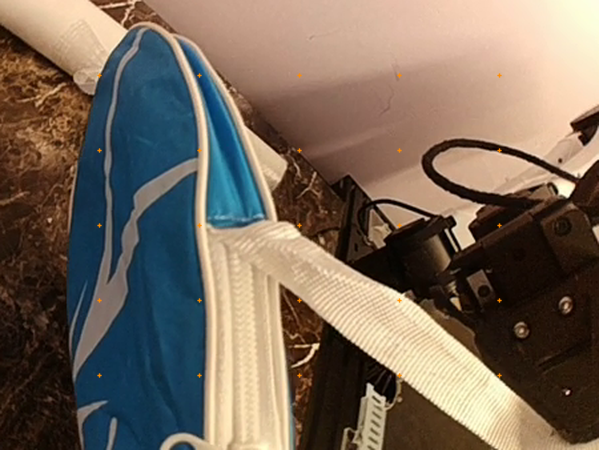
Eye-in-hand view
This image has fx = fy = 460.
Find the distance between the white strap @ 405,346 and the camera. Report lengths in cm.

11.2 cm

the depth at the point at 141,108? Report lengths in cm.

13.9 cm

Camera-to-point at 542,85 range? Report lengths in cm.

59.9 cm

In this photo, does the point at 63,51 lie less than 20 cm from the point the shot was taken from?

Nope

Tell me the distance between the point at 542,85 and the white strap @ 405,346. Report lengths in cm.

63.9 cm

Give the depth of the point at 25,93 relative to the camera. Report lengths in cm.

32.3 cm

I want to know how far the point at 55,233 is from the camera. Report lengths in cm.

29.3 cm

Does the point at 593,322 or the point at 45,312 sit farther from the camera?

The point at 45,312

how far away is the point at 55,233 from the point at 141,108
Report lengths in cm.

20.2 cm

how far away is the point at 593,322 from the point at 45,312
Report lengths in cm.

29.8 cm

